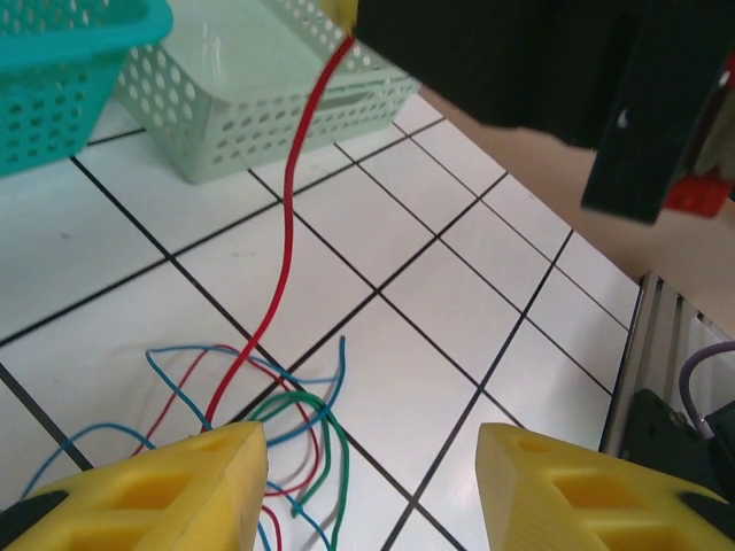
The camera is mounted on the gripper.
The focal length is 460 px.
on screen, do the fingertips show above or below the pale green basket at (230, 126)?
below

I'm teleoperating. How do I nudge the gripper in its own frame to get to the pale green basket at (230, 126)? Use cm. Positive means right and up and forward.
-8.7, 3.1, 22.6

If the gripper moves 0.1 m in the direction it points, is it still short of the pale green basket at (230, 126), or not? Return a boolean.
true

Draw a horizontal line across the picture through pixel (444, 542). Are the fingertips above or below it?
above

